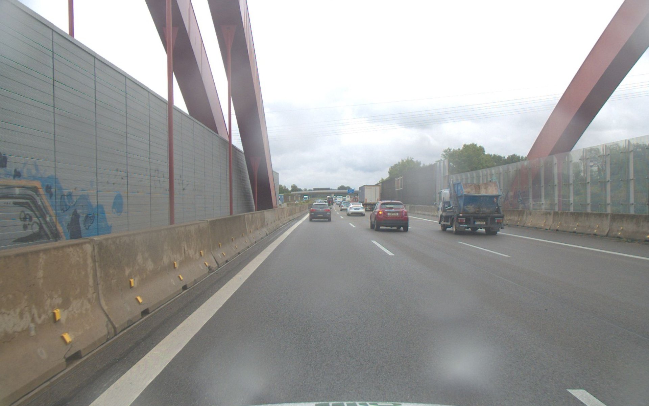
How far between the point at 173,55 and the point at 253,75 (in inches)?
523

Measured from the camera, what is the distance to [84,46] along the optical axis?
1174 centimetres

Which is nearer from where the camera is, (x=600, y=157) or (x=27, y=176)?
(x=27, y=176)

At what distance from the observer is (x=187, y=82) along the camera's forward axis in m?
27.6

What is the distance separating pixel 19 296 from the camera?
14.0ft

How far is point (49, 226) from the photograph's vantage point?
10069mm

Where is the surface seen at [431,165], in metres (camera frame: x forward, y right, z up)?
(74.22, 13.79, 4.38)

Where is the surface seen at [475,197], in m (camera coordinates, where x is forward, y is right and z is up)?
(25.54, 6.83, 0.08)

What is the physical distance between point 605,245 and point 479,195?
6.80 m

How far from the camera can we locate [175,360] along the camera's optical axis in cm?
520

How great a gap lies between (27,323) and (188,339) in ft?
6.50

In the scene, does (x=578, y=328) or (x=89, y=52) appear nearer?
(x=578, y=328)

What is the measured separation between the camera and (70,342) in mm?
4851

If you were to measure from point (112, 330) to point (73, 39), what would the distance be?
25.1 feet

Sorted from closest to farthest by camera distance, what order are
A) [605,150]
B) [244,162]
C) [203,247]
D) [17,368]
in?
1. [17,368]
2. [203,247]
3. [605,150]
4. [244,162]

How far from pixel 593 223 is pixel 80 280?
25.2m

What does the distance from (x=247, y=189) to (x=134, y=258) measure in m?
31.9

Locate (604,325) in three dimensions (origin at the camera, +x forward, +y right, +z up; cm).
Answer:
(694, 349, -153)

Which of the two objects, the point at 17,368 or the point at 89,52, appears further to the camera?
the point at 89,52

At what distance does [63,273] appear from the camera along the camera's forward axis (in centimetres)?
502

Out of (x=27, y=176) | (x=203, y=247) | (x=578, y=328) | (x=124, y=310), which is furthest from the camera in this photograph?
(x=203, y=247)

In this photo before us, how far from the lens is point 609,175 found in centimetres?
2660

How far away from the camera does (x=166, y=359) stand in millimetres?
5313
